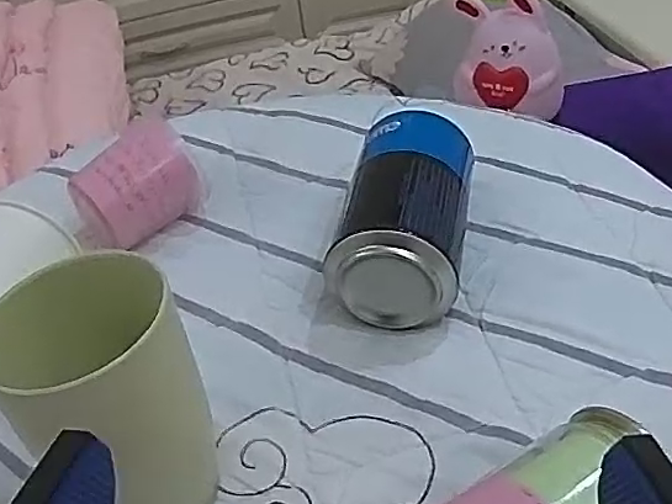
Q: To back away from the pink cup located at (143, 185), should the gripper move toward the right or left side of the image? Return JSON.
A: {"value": "right"}
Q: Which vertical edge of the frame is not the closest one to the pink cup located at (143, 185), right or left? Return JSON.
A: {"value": "right"}
